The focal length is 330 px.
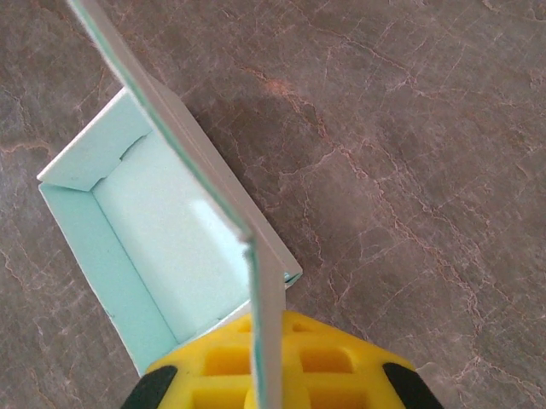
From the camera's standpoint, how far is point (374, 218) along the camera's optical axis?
0.677 feet

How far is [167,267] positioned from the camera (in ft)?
0.755

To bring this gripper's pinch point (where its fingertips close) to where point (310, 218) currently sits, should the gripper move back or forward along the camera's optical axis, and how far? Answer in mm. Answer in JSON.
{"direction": "forward", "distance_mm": 122}

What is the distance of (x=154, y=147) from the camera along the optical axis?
9.51 inches

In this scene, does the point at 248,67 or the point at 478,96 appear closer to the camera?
the point at 478,96

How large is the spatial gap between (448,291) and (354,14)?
18.9cm

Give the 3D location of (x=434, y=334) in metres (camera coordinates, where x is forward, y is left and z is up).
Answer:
(0.191, -0.091, -0.077)

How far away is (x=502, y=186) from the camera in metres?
0.193

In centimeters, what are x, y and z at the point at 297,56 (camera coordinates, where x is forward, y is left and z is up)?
(23.1, -1.4, 10.1)

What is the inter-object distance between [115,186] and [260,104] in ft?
0.403

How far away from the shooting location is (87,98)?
26.7cm

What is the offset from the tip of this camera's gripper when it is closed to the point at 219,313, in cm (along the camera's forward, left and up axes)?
(12.6, 3.8, -3.8)

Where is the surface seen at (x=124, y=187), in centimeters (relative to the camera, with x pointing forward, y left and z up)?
(24.4, 11.2, 1.0)

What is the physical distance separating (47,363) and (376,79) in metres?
0.311

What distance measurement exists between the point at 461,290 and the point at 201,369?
0.176 m

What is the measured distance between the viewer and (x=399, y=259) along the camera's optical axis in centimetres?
20.0

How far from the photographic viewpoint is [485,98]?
0.657 ft

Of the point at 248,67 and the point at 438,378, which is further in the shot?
the point at 248,67

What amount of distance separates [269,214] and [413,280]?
0.320ft

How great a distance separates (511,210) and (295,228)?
4.97 inches

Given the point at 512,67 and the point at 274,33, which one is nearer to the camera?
the point at 512,67

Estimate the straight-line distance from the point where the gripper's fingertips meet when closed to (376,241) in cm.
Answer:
12.7

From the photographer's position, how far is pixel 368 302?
201mm

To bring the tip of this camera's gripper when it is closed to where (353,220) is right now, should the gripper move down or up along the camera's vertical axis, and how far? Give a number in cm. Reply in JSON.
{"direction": "up", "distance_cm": 2.4}

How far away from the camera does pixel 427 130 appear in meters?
0.206
